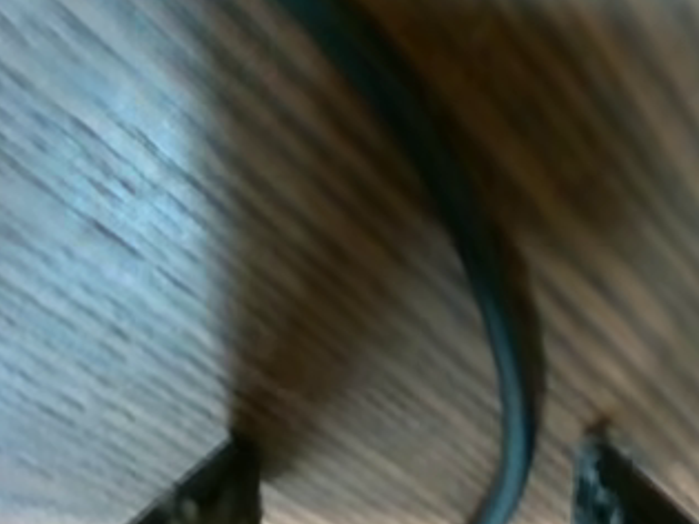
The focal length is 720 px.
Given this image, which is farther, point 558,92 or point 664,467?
point 664,467

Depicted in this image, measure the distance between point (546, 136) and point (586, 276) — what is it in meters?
0.018

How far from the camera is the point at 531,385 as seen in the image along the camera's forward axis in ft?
0.278

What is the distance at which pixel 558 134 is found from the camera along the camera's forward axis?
6.3 cm

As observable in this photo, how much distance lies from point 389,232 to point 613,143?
2.3 centimetres

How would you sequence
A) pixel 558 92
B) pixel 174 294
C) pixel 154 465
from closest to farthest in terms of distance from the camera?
pixel 558 92
pixel 174 294
pixel 154 465

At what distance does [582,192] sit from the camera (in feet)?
0.218

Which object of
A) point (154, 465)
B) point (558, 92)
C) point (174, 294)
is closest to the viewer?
point (558, 92)

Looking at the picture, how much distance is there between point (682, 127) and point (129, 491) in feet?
0.289

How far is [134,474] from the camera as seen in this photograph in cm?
10.4

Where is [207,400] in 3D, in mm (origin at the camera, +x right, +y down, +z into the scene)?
(-17, 17, 92)

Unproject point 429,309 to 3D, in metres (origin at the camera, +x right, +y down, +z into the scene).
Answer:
(0.009, 0.005, 0.079)

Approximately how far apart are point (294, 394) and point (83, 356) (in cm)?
2.5

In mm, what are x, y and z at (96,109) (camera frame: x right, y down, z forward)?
(-22, -14, 66)

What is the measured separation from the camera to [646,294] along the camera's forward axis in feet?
0.244

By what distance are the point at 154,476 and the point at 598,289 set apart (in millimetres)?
66

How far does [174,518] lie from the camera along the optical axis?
2.85 inches

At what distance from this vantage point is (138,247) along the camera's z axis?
0.076 meters

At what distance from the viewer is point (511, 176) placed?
66mm

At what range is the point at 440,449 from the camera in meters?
0.095

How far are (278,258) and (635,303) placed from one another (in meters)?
0.038

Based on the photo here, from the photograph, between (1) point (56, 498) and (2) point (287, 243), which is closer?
(2) point (287, 243)

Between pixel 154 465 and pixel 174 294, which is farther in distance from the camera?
pixel 154 465
